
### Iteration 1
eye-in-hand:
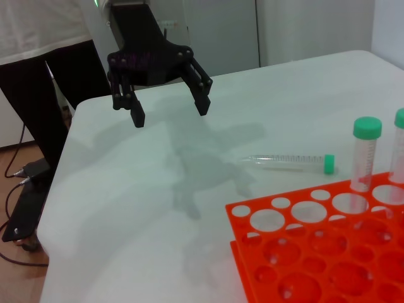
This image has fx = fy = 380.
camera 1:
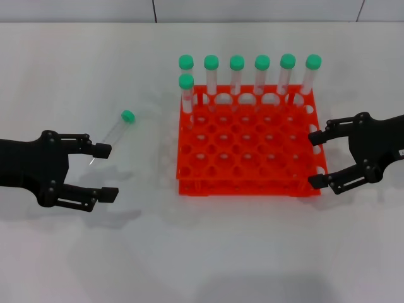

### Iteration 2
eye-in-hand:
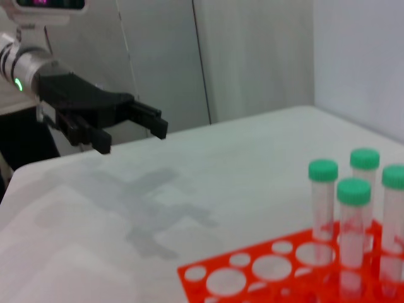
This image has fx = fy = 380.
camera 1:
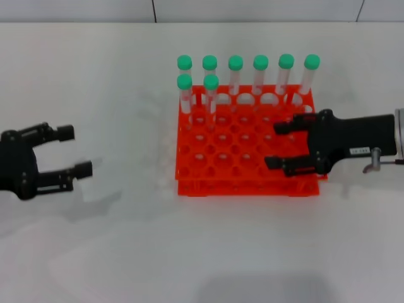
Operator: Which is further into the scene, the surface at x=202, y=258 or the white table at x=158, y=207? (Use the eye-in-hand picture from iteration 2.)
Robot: white table at x=158, y=207
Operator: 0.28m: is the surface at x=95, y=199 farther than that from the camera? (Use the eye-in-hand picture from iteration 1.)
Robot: yes
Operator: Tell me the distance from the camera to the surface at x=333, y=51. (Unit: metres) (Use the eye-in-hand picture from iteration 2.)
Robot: 0.741
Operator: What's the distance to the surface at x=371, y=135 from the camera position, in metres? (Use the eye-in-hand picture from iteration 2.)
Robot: 0.674
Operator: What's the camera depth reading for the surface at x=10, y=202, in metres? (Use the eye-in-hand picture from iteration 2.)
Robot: 0.577
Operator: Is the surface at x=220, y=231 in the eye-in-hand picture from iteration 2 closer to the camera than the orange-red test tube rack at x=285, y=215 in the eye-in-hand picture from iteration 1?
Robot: no
